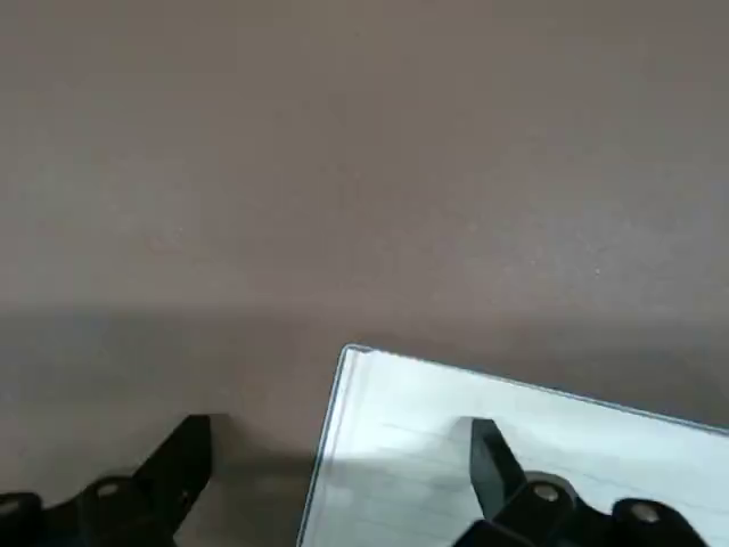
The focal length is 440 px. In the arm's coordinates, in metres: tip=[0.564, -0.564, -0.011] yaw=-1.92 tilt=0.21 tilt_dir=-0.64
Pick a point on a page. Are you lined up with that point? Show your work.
Page: at (391, 479)
Spot straight below the gripper: (343, 423)
Error right in the picture ~ 0.016 m
Error up in the picture ~ -0.014 m
Picture right, in the arm's axes = (cos(yaw), sin(yaw)) = (cos(-1.92), sin(-1.92)) = (-0.342, -0.940)
Picture up, in the arm's axes = (-sin(yaw), cos(yaw)) = (0.940, -0.342)
Move = error right * picture right + error up * picture up = 0.016 * (-0.342, -0.940) + (-0.014) * (0.940, -0.342) = (-0.019, -0.010) m
New position = tip + move = (0.564, -0.564) + (-0.019, -0.010) = (0.545, -0.574) m
Length of the move = sqrt((-0.019)**2 + (-0.010)**2) = 0.021 m
Lined up (within 0.02 m)? 0.021 >= 0.02, so no
